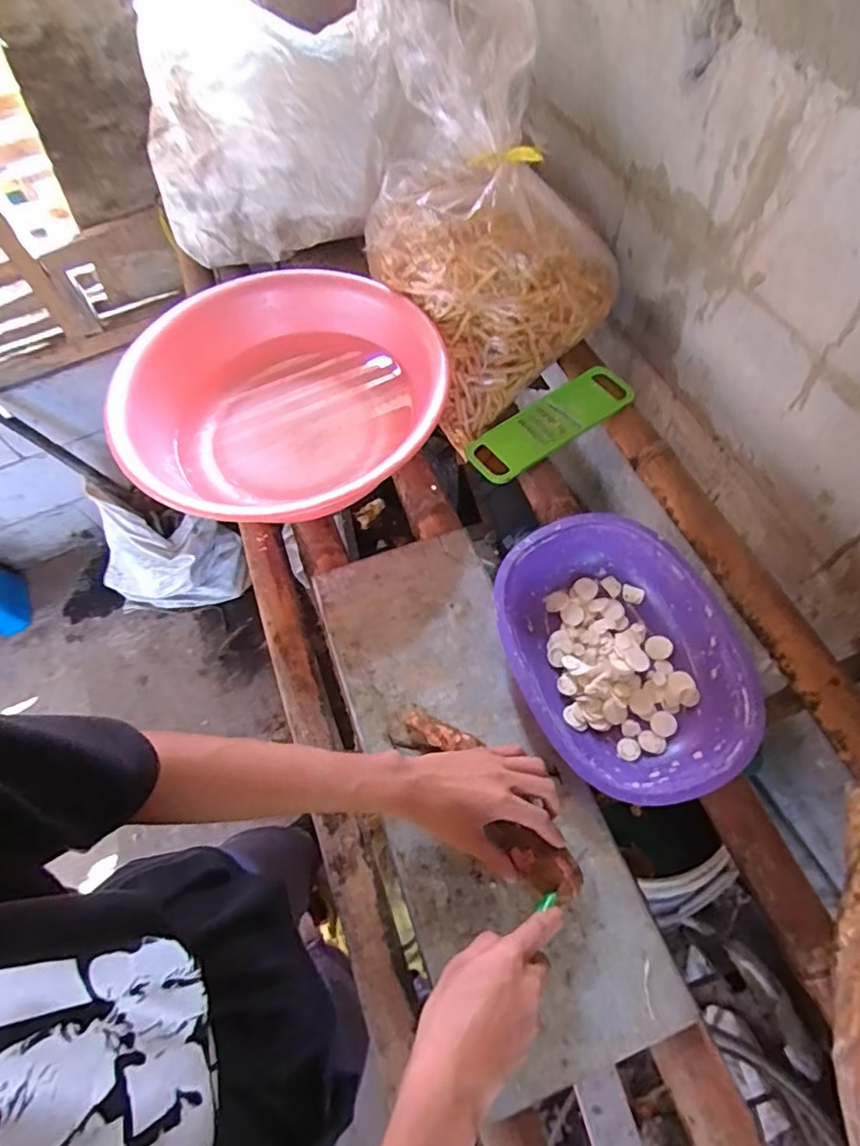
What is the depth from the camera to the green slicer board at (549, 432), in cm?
80.7
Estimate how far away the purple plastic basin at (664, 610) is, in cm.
60.9
